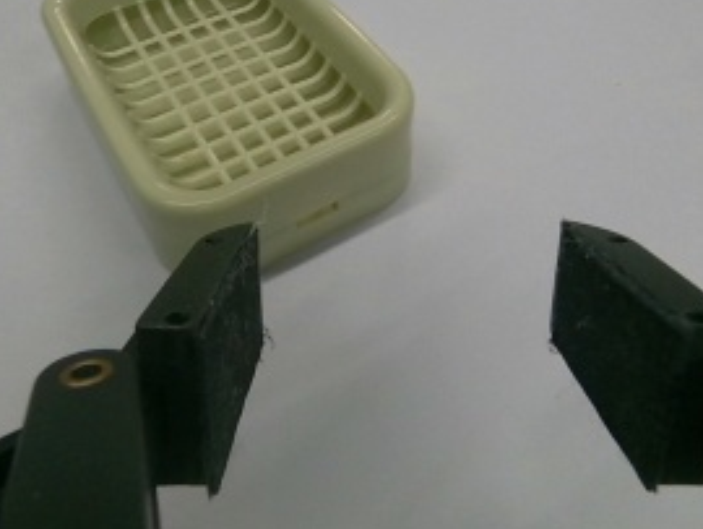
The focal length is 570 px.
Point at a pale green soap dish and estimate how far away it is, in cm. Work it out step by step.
Pixel: (251, 102)
Edges: (110, 150), (354, 28)
Size in the image = √((354 − 110)² + (150 − 28)²) = 273 px
True size ≈ 8.4 cm
Depth = focal length × true size / size in the image = 570 × 8.4 / 273 = 17.5 cm
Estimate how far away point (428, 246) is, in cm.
17.2
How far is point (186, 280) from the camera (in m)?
0.08
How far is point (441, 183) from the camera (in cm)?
18.6
